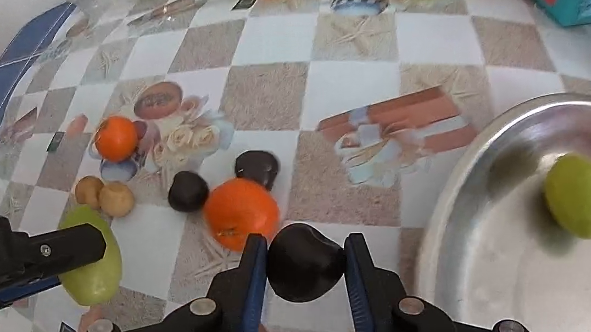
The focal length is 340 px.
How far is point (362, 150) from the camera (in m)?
0.205
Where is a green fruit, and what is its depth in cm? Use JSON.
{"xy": [579, 192], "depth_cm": 13.3}
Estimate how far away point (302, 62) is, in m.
0.250
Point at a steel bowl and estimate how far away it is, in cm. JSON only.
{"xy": [542, 281], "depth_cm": 14.2}
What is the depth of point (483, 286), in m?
0.149
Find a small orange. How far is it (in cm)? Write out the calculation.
Location: (240, 207)
Edges: (209, 228), (273, 198)
Apparent size = sqrt((273 - 209)^2 + (228 - 198)^2) = 71 px
Actual size ≈ 3.7 cm
Distance from the camera = focal length * actual size / apparent size = 340 * 3.7 / 71 = 17.7 cm
